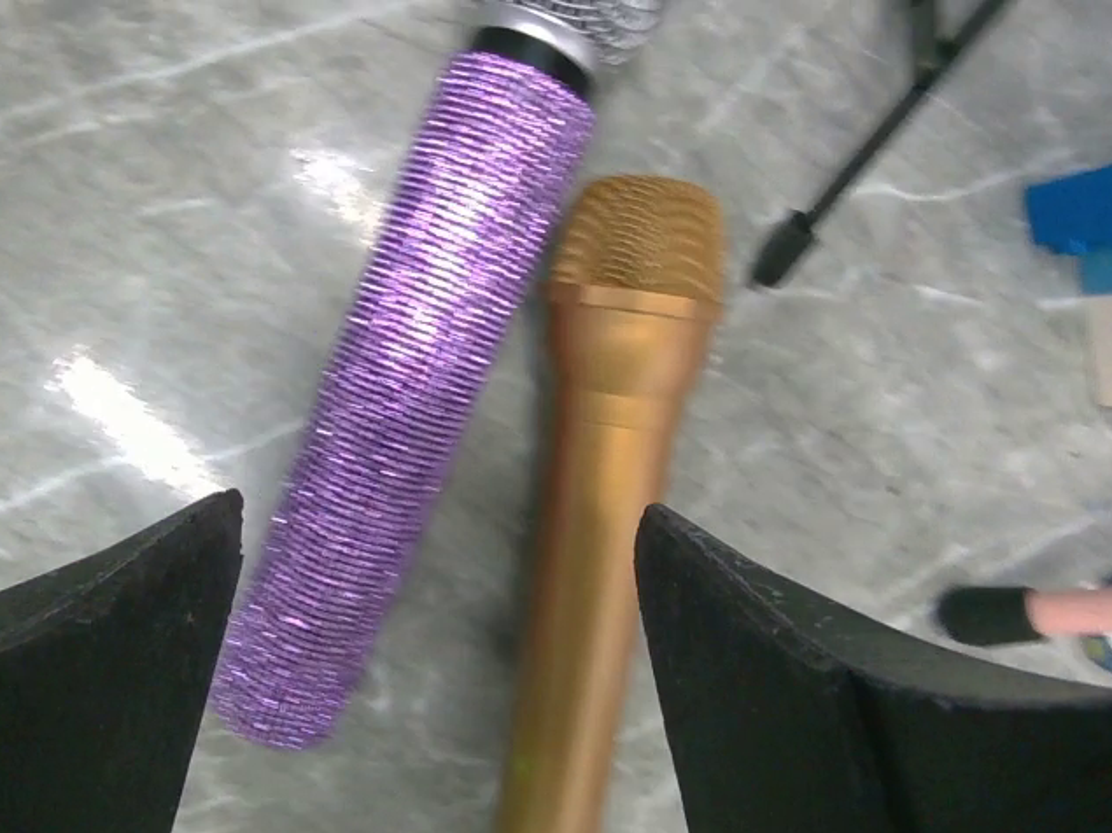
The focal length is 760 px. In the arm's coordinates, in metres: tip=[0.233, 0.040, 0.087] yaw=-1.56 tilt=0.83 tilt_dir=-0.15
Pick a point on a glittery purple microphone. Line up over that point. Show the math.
Glittery purple microphone: pixel (428, 368)
Spot straight below the gripper: (417, 482)
Gap right in the image ≈ 0.002 m
Gap up in the image ≈ 0.029 m
Image right, in the arm's axes = (cos(yaw), sin(yaw)) = (cos(-1.56), sin(-1.56)) = (0.011, -1.000)
Image up, in the arm's axes = (-sin(yaw), cos(yaw)) = (1.000, 0.011)
Move = gap right · image right + gap up · image up = 0.002 · (0.011, -1.000) + 0.029 · (1.000, 0.011) = (0.029, -0.002) m
Goal = tip + move = (0.233, 0.040) + (0.029, -0.002) = (0.262, 0.038) m
Distance to move = √(0.029² + (-0.002)²) = 0.029 m
Already lined up (within 0.02 m)? 0.029 ≥ 0.02, so no
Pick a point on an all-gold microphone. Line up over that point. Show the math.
All-gold microphone: pixel (613, 455)
Spot straight below the gripper: (417, 482)
Gap right in the image ≈ 0.050 m
Gap up in the image ≈ 0.006 m
Image right, in the arm's axes = (cos(yaw), sin(yaw)) = (cos(-1.56), sin(-1.56)) = (0.011, -1.000)
Image up, in the arm's axes = (-sin(yaw), cos(yaw)) = (1.000, 0.011)
Move = gap right · image right + gap up · image up = 0.050 · (0.011, -1.000) + 0.006 · (1.000, 0.011) = (0.007, -0.050) m
Goal = tip + move = (0.233, 0.040) + (0.007, -0.050) = (0.240, -0.010) m
Distance to move = √(0.007² + (-0.050)²) = 0.050 m
Already lined up (within 0.02 m)? 0.050 ≥ 0.02, so no
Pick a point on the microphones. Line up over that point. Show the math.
Microphones: pixel (1079, 613)
Spot straight below the gripper: (417, 482)
Gap right in the image ≈ 0.198 m
Gap up in the image ≈ -0.042 m
Image right, in the arm's axes = (cos(yaw), sin(yaw)) = (cos(-1.56), sin(-1.56)) = (0.011, -1.000)
Image up, in the arm's axes = (-sin(yaw), cos(yaw)) = (1.000, 0.011)
Move = gap right · image right + gap up · image up = 0.198 · (0.011, -1.000) + (-0.042) · (1.000, 0.011) = (-0.040, -0.198) m
Goal = tip + move = (0.233, 0.040) + (-0.040, -0.198) = (0.193, -0.158) m
Distance to move = √((-0.040)² + (-0.198)²) = 0.202 m
Already lined up (within 0.02 m)? 0.202 ≥ 0.02, so no
